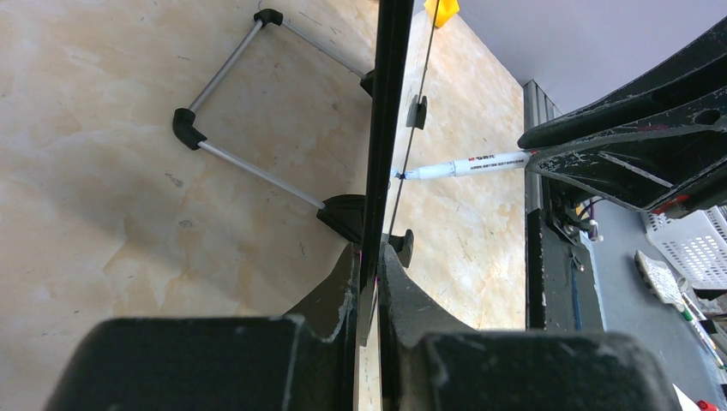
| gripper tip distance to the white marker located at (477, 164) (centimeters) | 10 |
